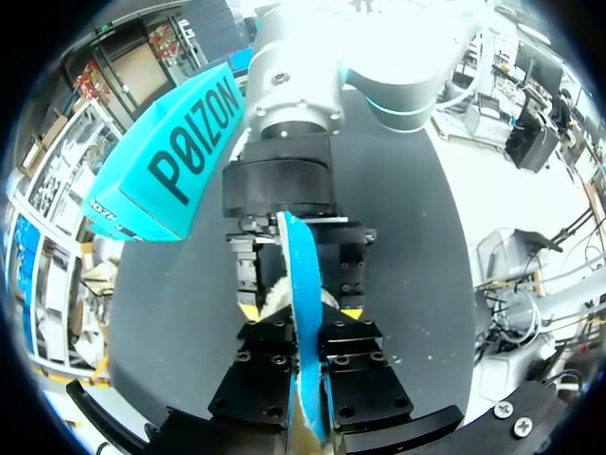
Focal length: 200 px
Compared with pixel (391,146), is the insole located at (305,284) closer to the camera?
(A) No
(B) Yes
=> B
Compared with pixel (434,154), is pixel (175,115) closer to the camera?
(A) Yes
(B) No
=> A
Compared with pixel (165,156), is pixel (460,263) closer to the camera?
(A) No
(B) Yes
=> B
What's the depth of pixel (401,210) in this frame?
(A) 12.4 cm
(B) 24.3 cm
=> B
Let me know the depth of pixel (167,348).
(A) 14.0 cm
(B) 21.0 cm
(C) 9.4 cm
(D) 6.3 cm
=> B
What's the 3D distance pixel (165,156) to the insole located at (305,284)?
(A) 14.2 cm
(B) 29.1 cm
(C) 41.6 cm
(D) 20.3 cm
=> B
